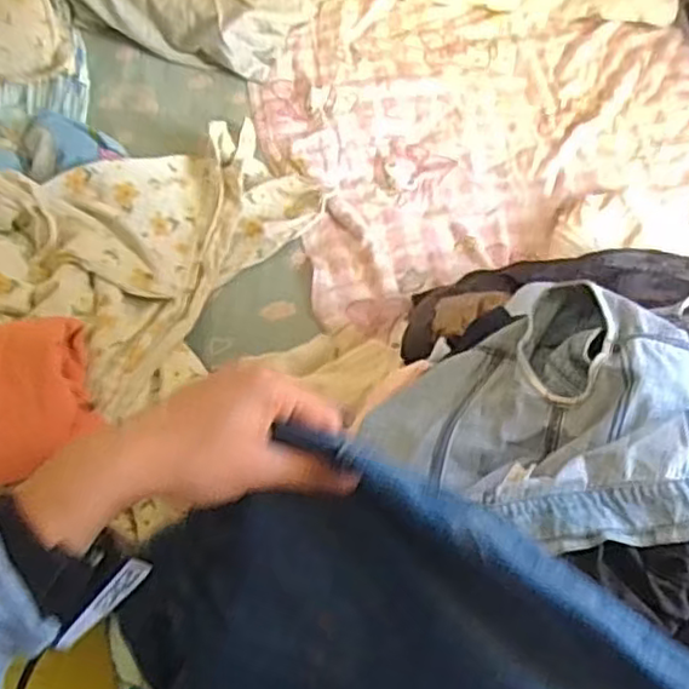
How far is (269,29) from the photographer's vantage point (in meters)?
1.56

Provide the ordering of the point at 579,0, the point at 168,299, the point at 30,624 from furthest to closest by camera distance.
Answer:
the point at 579,0
the point at 168,299
the point at 30,624

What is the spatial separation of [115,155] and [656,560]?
3.553 feet

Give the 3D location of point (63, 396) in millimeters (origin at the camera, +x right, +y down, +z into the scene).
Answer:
(-322, 61, 882)

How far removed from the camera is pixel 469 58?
1.56m

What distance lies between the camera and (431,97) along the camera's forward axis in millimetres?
1508

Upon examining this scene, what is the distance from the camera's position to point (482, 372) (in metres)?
0.78

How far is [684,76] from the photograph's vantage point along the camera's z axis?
1.49 m

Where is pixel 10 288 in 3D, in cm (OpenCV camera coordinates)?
(-45.5, -7.3, 106.4)

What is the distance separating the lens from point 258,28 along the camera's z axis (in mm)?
1548

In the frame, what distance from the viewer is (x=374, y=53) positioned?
156.7cm

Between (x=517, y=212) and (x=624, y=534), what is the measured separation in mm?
807

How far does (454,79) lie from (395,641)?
4.284 ft

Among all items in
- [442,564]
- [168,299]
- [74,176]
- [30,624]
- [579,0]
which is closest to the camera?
[30,624]

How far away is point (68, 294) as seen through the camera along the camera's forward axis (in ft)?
3.56

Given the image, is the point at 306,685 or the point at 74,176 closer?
the point at 306,685

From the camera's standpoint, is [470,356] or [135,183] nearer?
[470,356]

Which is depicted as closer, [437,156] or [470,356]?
[470,356]

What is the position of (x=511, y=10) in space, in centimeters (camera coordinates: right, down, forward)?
(32.0, -63.7, 161.5)

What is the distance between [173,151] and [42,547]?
1201 millimetres

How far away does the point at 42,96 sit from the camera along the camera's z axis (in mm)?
1589

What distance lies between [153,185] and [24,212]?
237mm

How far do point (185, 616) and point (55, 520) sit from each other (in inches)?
6.07
